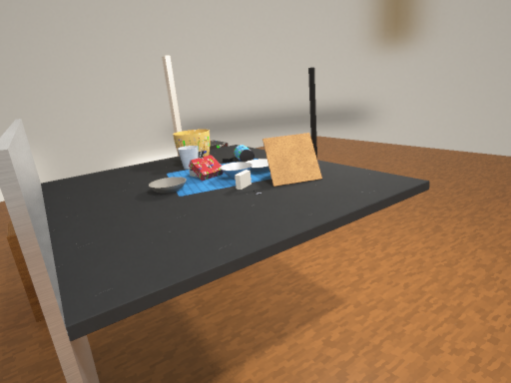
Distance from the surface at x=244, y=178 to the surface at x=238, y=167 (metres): 0.182 meters
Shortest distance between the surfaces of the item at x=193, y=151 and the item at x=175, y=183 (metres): 0.237 meters
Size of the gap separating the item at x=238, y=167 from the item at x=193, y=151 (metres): 0.226 meters
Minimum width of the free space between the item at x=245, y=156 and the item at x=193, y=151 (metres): 0.166 meters
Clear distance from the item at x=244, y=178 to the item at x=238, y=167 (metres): 0.034 meters
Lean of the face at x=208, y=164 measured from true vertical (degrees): 56°
